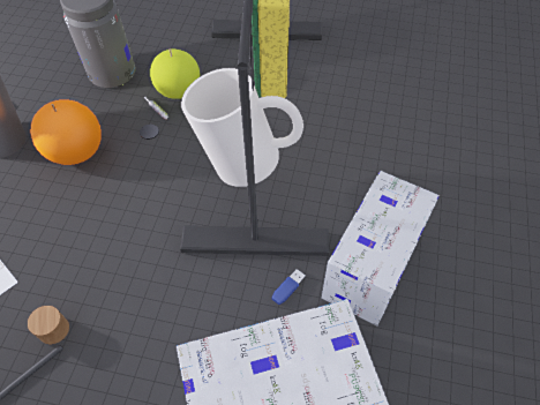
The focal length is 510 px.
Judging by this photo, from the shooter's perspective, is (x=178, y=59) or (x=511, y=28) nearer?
(x=178, y=59)

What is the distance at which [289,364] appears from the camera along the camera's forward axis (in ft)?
1.375

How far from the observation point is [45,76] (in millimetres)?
712

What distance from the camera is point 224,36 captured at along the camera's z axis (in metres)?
0.750

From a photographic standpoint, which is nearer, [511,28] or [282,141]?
[282,141]

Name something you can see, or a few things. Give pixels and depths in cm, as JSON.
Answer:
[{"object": "box", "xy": [377, 246], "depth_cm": 46.2}, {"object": "mug", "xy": [227, 129], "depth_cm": 46.6}, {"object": "cylinder", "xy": [49, 324], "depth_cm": 48.2}]

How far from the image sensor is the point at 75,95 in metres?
0.692

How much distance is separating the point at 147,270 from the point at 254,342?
0.169m

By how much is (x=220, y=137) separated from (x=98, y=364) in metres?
0.246

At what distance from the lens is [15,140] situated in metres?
0.626

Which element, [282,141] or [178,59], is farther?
[178,59]

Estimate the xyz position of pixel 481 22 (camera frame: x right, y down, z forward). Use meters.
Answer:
(0.321, -0.272, 0.772)

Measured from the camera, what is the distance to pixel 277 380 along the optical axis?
1.351ft

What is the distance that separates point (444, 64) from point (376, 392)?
1.638ft

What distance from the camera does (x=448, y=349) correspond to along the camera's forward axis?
0.488 m

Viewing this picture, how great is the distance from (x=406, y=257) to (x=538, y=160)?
28.4 centimetres

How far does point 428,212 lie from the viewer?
483 millimetres

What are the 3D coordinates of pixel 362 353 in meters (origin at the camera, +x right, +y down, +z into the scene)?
(0.079, 0.129, 0.423)
